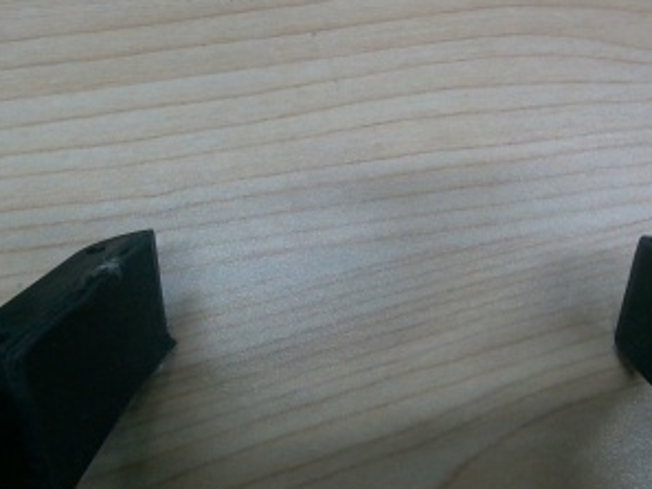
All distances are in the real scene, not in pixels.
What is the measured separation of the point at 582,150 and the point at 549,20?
0.044 m

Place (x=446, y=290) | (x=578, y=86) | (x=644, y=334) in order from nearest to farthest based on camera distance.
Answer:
(x=644, y=334), (x=446, y=290), (x=578, y=86)

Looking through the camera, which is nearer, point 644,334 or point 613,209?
point 644,334

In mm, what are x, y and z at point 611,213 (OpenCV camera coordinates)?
(64, -7, 104)

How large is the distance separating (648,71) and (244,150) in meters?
0.107

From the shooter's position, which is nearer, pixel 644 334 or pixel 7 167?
pixel 644 334

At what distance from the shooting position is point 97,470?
87 mm

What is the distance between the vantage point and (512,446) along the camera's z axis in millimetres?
86

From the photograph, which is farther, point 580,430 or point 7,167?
point 7,167

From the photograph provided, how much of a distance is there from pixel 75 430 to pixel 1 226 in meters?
0.065

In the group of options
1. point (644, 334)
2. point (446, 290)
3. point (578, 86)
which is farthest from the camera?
point (578, 86)

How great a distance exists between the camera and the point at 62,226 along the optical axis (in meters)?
0.107

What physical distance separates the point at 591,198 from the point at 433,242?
0.127ft

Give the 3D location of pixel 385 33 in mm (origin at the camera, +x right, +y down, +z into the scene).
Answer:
(16, -58, 128)

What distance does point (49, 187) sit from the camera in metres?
0.111

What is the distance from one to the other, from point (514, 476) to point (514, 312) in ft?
0.100

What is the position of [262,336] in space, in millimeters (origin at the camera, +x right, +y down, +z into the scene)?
(-13, 18, 96)

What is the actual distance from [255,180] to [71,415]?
0.062 m

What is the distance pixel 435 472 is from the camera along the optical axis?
85 millimetres

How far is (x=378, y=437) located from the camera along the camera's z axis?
8.7cm

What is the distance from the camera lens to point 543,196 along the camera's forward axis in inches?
4.18

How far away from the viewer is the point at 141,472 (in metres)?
0.087

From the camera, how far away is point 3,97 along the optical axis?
122 mm
